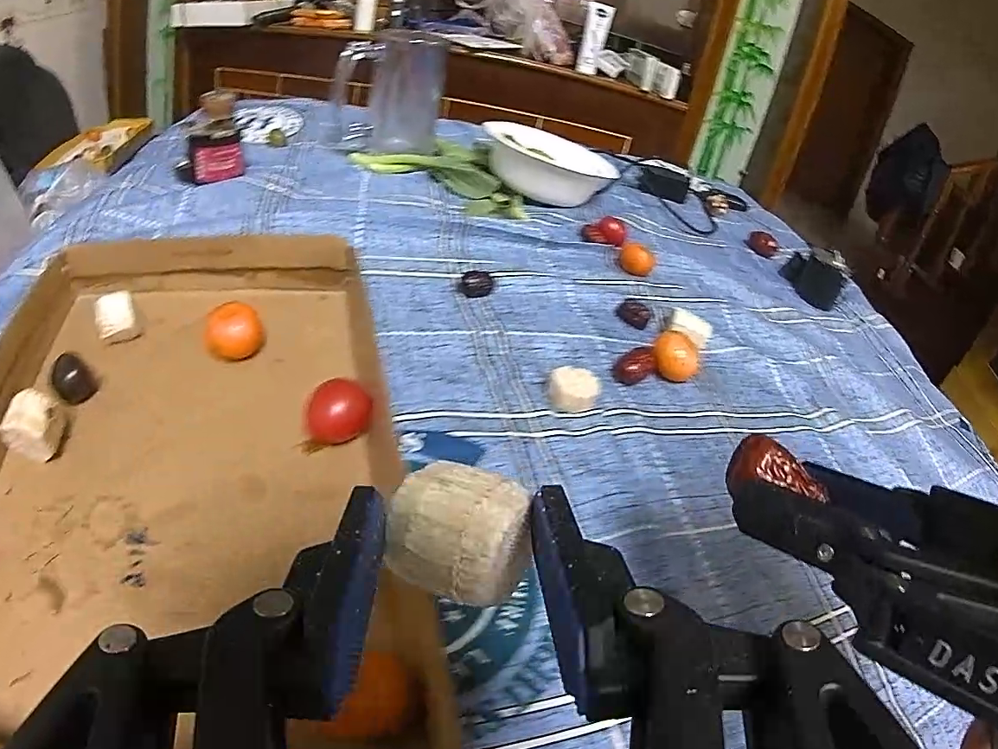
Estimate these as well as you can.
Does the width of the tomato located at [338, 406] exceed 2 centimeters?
Yep.
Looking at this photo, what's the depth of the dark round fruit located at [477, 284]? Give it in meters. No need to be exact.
0.37 meters.
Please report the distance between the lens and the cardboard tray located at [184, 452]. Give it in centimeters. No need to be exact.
22 centimeters.
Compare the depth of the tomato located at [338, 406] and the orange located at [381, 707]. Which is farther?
The tomato.
